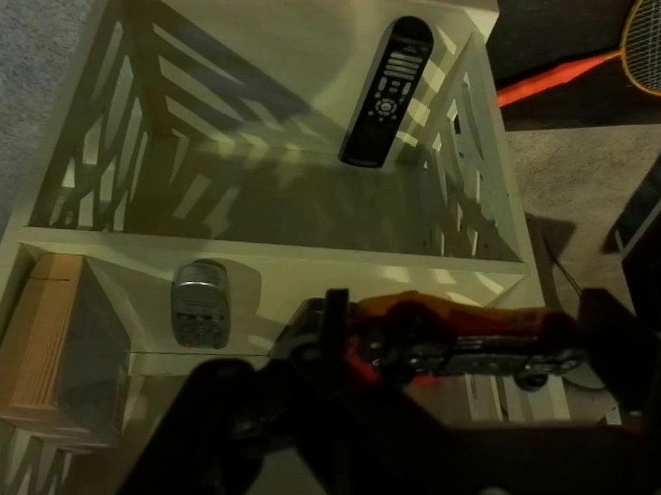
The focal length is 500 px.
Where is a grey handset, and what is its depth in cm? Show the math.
Position in the image: (200, 289)
Endpoints: (171, 304), (229, 304)
Size in pixels = 229 - 171 = 58 px
Physical size ≈ 4.3 cm
Distance from the camera = focal length · physical size / size in pixels = 500 · 4.3 / 58 = 37.1 cm
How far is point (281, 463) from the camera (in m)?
0.511
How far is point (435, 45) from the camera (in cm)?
57.7
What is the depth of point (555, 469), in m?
0.085
